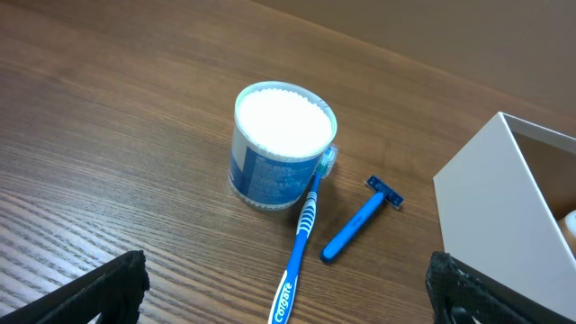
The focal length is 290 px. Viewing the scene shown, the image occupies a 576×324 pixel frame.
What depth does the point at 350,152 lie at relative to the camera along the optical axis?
33.9 centimetres

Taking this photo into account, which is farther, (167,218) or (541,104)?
(541,104)

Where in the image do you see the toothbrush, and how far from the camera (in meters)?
(301, 247), 0.239 meters

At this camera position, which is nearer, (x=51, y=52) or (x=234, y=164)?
(x=234, y=164)

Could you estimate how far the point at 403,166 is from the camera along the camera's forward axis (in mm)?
346

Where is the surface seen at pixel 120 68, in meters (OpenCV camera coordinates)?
(-0.198, -0.110, 0.340)

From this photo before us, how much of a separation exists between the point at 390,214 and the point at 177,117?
24.3 centimetres

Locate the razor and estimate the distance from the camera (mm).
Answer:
(361,217), 270 mm

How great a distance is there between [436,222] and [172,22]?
1.477ft

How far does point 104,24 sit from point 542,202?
50.8 centimetres

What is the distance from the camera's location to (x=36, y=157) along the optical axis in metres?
0.243

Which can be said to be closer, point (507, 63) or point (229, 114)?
point (229, 114)

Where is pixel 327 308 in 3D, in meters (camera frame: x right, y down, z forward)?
(0.029, 0.109, 0.219)

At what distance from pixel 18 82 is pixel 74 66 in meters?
0.054

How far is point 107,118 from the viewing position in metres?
0.288

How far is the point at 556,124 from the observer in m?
0.523

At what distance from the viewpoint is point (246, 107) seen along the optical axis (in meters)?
0.225

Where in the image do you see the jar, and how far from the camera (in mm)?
(281, 143), 216 mm

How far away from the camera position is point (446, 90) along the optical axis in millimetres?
505

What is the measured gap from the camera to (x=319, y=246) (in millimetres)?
252
